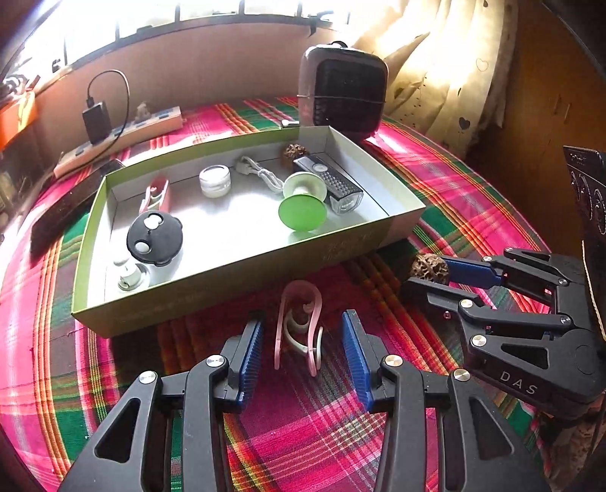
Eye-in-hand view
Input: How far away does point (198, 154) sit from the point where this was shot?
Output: 18.9 cm
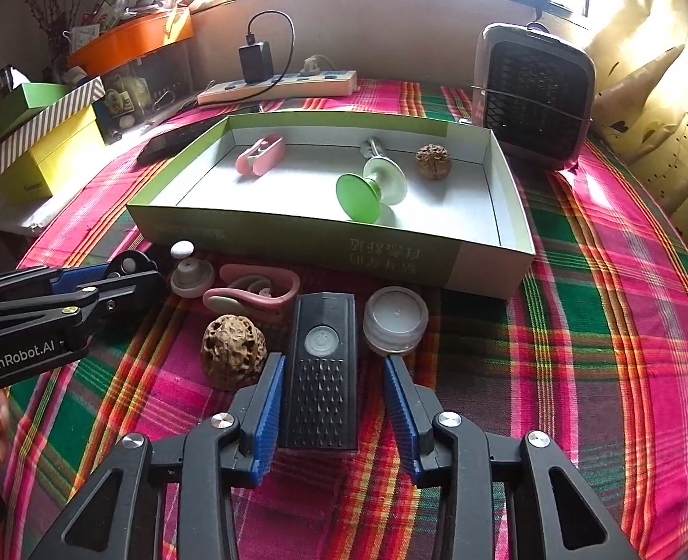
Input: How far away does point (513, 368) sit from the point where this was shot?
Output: 12.3 cm
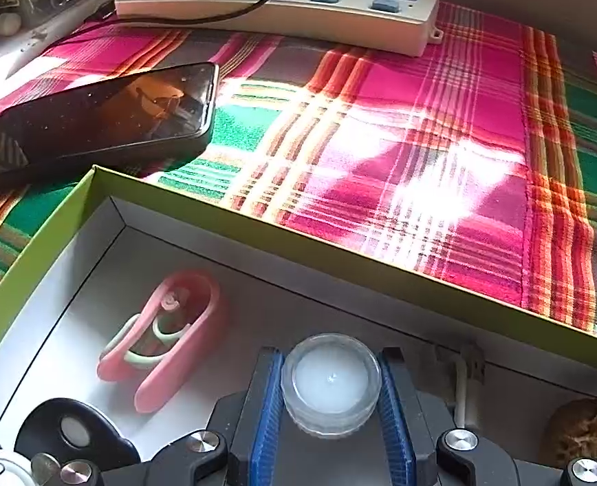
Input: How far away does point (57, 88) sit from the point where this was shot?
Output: 25.4 cm
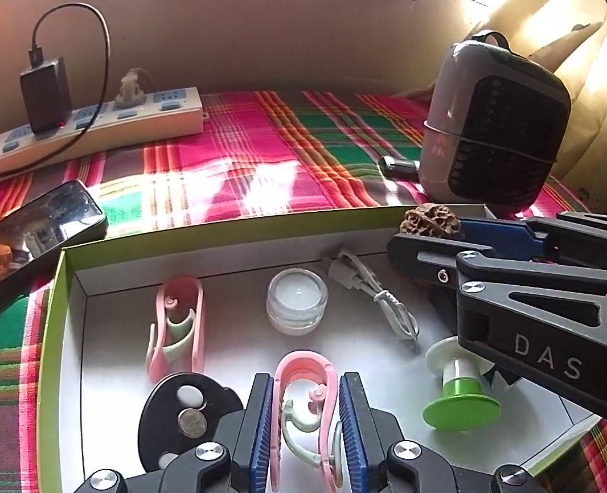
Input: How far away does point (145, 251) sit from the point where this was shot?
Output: 15.4 cm
